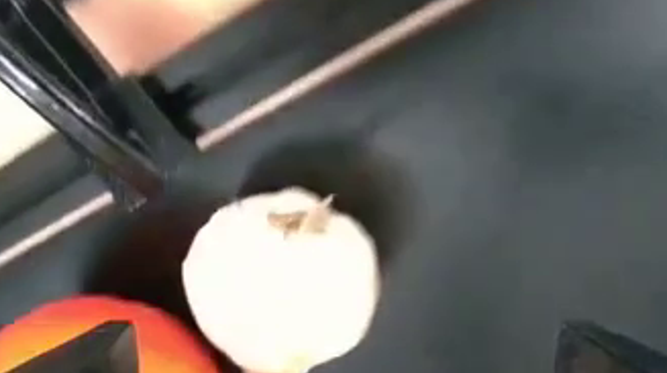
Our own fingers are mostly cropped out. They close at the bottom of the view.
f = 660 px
The white garlic bulb sits 0.144 m from the camera.
Relative to the jaws, the side-to-side position of the white garlic bulb is 0.014 m to the left.
